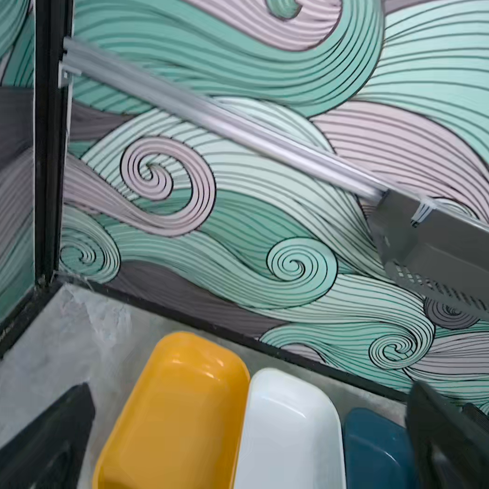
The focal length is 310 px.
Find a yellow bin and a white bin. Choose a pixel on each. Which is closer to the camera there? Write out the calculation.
Yellow bin: at (171, 447), depth ≈ 44.8 cm
White bin: at (292, 449), depth ≈ 51.1 cm
Compare the depths: 44.8 < 51.1
Closer: yellow bin
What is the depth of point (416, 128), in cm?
44.5
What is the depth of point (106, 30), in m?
0.418
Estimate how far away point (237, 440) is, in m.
0.446
